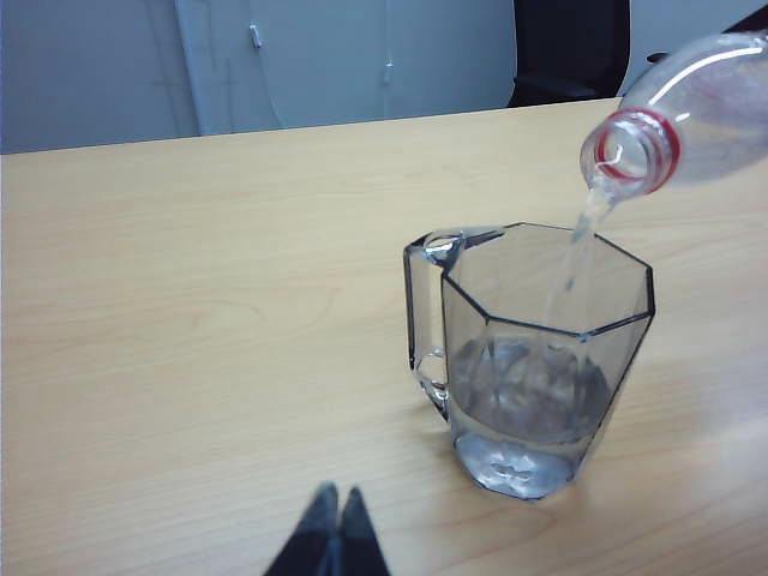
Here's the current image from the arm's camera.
Query: Is the bottle higher or lower than the gripper's aim point in the wrist camera, and by what distance? Roughly is fine. Answer in a sentence.
Result: In the gripper's frame, the bottle sits relative to its pointing line, up or down, at 37 mm up.
Query: After a 69 mm push forward along its pointing axis, is the end effector still shy of the bottle?
Result: Yes
Query: The gripper must shift which way to line up with the bottle, left or right? Tell me briefly.
Result: The bottle lies to the gripper's right.
